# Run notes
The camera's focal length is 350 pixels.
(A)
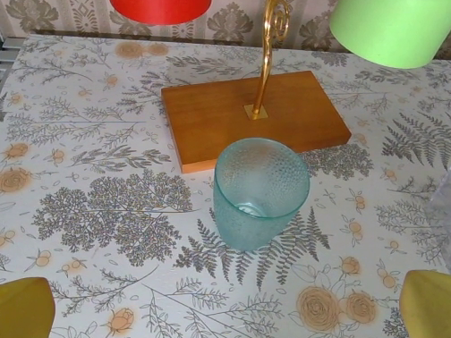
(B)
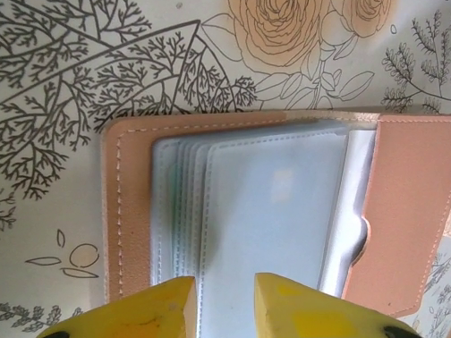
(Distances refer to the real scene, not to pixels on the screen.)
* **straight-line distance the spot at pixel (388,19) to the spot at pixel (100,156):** 11.7 centimetres
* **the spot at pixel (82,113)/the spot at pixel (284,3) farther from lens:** the spot at pixel (284,3)
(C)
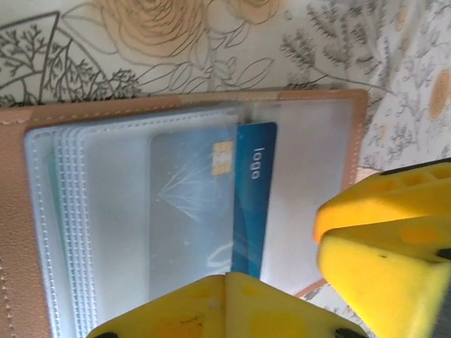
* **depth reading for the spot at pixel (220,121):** 11.4 centimetres
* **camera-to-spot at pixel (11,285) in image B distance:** 8.3 centimetres
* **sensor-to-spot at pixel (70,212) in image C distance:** 9.0 centimetres
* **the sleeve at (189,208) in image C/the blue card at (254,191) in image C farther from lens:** the blue card
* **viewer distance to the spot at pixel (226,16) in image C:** 11.6 centimetres
